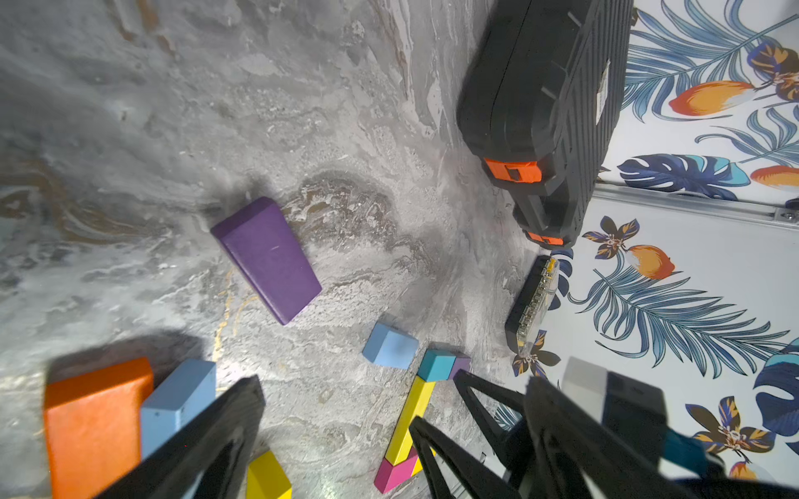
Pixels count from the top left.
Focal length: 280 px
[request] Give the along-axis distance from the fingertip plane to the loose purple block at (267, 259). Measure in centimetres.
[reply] 5.5 cm
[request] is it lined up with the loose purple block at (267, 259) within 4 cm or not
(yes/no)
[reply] No
